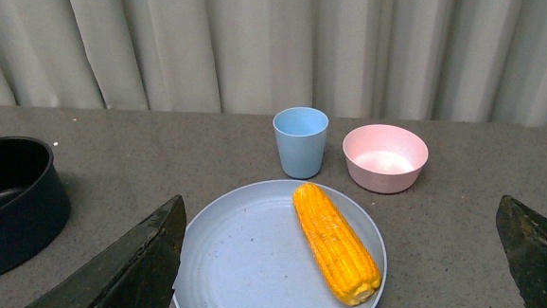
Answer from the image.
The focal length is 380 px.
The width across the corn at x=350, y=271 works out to 4.7 cm.
